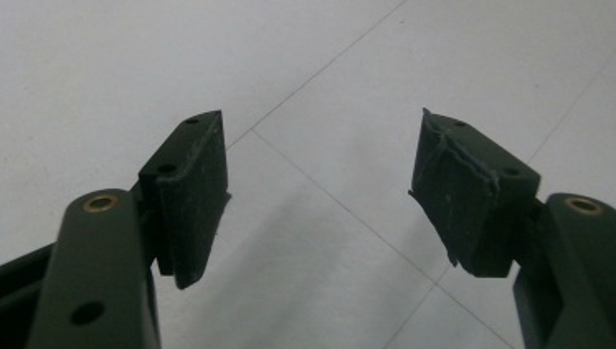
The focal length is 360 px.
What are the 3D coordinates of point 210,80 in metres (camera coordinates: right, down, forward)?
(-0.046, -0.044, 0.167)

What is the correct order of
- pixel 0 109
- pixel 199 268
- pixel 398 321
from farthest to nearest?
1. pixel 0 109
2. pixel 398 321
3. pixel 199 268

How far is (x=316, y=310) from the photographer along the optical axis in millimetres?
119

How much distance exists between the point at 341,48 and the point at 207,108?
0.070m

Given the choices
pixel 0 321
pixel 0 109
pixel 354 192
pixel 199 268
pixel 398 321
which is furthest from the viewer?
pixel 0 109

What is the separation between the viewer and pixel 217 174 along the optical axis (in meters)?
0.103

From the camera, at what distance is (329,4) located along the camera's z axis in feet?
0.615

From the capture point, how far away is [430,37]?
17.4cm

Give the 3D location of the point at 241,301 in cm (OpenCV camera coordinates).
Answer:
(-2.3, 4.3, 12.1)

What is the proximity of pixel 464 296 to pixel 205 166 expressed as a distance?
0.094m

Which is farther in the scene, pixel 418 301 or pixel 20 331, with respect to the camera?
pixel 418 301

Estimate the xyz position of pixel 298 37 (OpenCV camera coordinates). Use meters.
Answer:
(-0.005, -0.068, 0.177)

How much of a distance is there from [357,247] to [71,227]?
0.089m

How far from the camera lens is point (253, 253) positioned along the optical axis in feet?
0.421

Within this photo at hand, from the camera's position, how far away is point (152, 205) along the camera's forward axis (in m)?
0.078

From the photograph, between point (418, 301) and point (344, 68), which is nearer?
point (418, 301)

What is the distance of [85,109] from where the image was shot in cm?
16.1

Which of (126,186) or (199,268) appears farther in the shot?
(126,186)

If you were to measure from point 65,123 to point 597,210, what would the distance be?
7.45 inches

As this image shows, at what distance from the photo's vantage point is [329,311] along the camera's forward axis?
11.9 centimetres

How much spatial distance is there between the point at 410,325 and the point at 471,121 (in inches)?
3.36

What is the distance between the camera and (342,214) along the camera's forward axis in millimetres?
135
